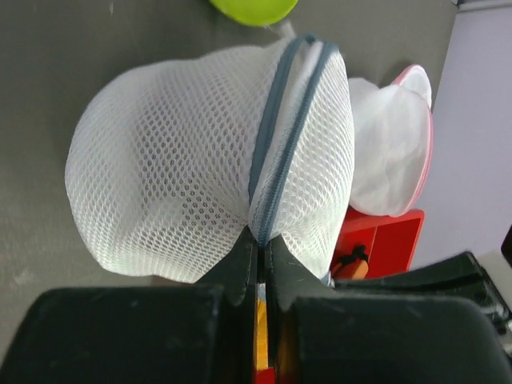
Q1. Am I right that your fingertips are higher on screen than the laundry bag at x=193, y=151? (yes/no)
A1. no

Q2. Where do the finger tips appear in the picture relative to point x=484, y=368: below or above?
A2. above

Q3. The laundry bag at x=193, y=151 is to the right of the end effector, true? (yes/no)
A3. no

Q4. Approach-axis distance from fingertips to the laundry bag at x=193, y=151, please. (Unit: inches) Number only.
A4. 0.8

